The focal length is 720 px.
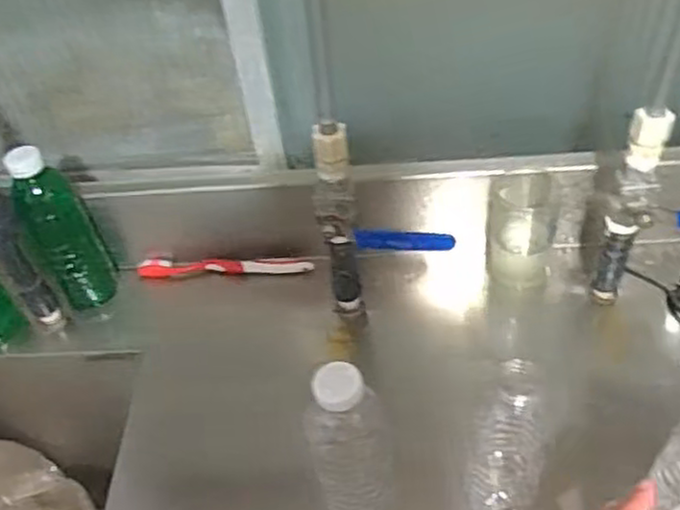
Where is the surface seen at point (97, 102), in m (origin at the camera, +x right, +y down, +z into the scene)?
(-0.263, -0.161, 0.810)

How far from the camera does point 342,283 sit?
2.247ft

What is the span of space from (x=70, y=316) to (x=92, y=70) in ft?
0.853

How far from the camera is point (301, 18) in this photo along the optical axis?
2.402 ft

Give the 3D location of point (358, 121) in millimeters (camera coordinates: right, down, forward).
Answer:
(22, -149, 849)

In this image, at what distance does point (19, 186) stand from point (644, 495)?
1.866ft

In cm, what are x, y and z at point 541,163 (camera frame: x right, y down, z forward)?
(18.9, -8.2, 68.3)

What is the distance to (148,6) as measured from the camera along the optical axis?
0.742m

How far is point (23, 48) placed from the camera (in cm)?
77.0

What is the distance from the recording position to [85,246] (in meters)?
0.728

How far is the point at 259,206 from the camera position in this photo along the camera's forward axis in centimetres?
79.2

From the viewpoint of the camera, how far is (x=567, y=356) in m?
0.726

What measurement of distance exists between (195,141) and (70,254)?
199mm

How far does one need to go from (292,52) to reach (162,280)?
27.4cm

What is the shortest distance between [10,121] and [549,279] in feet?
1.999

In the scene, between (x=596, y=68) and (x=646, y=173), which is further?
(x=596, y=68)

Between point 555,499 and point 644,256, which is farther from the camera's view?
point 644,256

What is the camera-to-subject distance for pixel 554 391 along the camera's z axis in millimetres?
729

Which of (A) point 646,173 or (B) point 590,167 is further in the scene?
(B) point 590,167

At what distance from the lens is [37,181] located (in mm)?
668

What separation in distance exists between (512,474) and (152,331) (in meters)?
0.437
